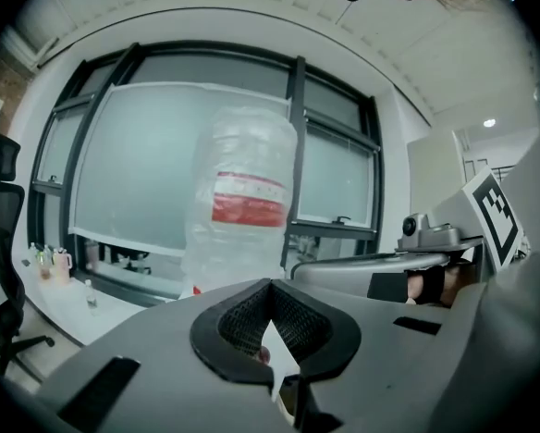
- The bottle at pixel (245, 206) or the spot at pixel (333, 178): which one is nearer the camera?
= bottle at pixel (245, 206)
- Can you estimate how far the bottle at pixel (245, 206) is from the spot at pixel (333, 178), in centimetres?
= 96
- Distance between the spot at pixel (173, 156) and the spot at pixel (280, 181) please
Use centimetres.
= 82
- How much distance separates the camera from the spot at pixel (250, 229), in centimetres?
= 28
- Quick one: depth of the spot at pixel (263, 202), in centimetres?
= 28
